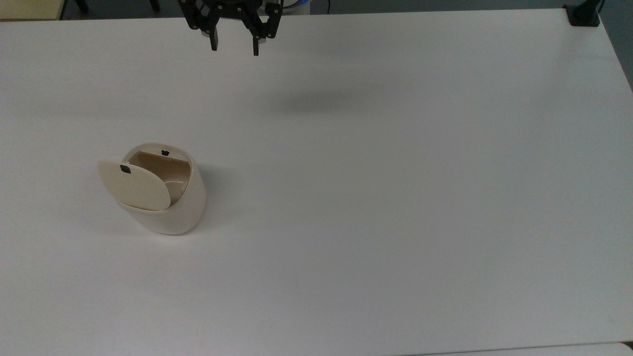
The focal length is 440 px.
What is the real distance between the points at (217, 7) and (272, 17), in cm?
7.3
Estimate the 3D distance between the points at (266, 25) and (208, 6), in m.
0.084
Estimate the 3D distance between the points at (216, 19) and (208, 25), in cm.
2.4
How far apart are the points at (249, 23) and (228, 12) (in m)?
0.031
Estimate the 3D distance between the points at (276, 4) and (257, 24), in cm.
6.2
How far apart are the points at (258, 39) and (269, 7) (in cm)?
6.3
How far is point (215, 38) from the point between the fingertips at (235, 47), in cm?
3.3
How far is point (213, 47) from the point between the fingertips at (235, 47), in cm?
3.4
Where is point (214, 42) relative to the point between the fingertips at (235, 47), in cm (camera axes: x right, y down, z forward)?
-2.8, -0.1, -2.0
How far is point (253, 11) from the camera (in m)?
0.596
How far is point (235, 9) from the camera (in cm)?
58.3
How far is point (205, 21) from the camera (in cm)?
63.0
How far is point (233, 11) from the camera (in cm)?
59.7
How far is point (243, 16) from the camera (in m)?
0.593
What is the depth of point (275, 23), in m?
0.612
